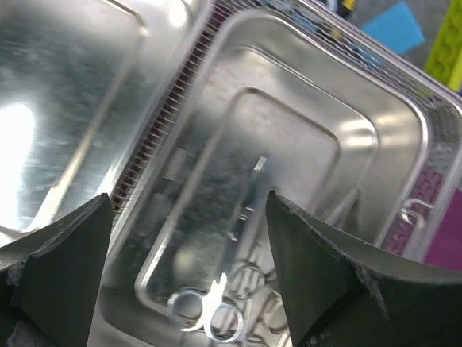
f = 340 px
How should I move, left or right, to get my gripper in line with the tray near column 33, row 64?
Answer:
Left
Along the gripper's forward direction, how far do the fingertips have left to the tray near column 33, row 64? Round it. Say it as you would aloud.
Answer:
Eleven centimetres
